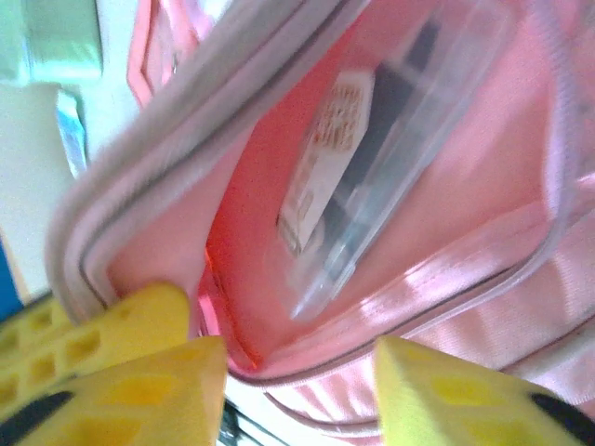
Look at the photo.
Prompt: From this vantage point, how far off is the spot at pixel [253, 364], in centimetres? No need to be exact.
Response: Around 19 cm.

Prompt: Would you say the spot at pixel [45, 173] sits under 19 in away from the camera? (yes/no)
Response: No.

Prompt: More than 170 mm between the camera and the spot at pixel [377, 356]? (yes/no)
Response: No.

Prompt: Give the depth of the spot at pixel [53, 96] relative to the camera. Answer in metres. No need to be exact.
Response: Around 0.64 m.

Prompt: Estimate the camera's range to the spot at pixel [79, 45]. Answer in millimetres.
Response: Around 454 mm.

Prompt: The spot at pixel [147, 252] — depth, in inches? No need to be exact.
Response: Around 4 in.

